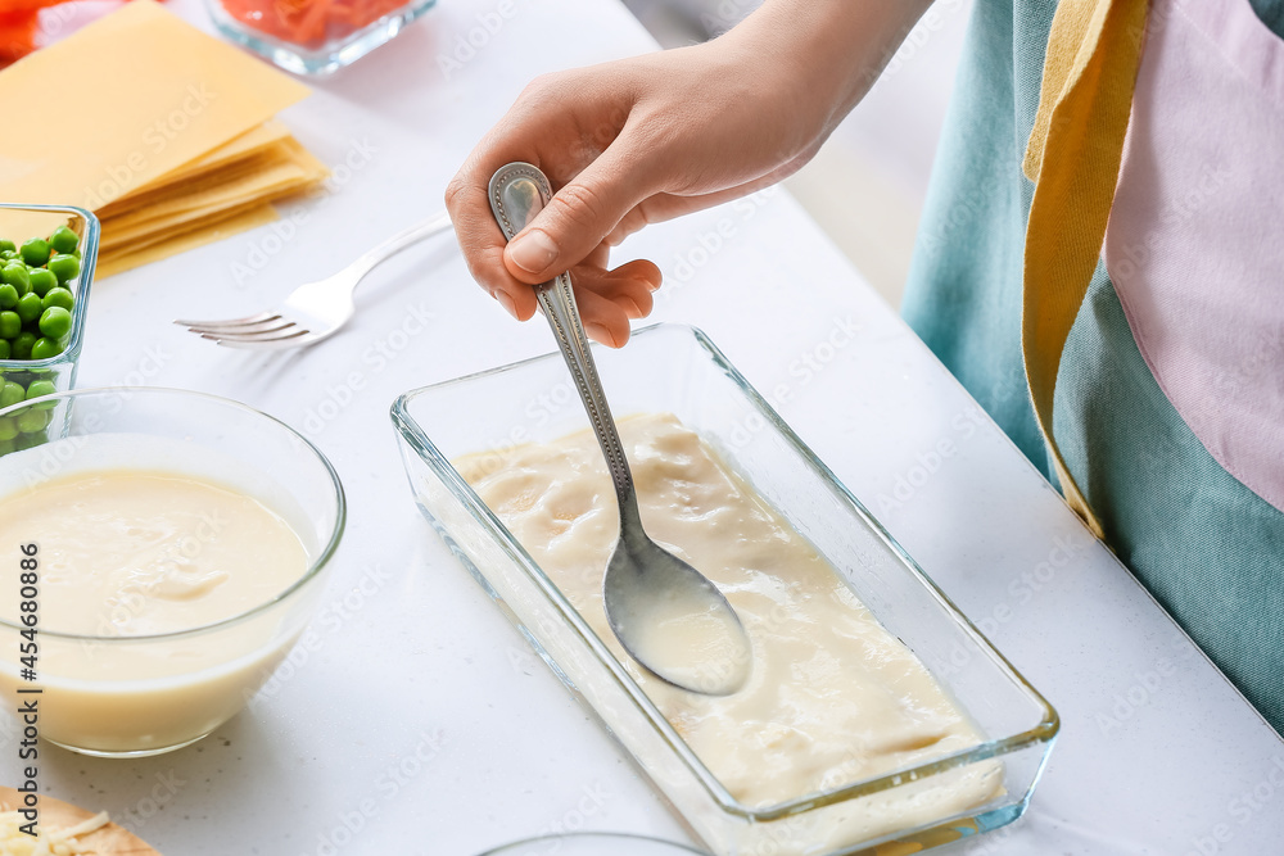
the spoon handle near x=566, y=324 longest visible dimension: 127 mm
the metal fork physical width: 22 mm
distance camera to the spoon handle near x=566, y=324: 604 mm
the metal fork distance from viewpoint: 718 mm
